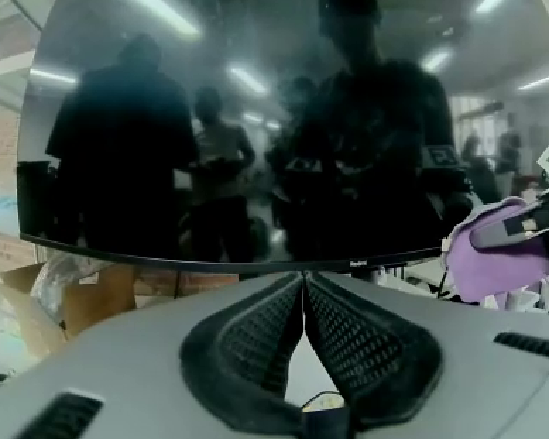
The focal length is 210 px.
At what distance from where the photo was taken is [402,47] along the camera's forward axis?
0.168 m

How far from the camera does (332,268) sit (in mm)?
279

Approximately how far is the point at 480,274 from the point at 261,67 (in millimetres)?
373

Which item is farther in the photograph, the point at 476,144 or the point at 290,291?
the point at 476,144

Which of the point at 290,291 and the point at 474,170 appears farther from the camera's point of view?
the point at 474,170

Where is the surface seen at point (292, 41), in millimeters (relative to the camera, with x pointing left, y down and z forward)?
(-16, -201, 188)

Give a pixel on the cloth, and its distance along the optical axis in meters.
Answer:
(494, 256), 0.182 meters

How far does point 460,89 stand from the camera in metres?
0.173

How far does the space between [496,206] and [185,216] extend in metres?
0.401

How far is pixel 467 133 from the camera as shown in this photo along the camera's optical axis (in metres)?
0.193

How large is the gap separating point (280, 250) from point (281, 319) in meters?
0.179

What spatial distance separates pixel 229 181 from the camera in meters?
0.262

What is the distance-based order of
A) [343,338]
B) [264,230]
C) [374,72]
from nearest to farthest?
[343,338] < [374,72] < [264,230]

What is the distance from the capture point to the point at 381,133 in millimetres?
213

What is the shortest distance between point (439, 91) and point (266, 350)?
12.06 inches

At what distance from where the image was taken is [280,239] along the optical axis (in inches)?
10.93

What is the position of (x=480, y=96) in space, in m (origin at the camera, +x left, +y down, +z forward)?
(-0.270, -0.147, 0.170)

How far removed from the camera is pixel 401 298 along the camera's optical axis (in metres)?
0.076
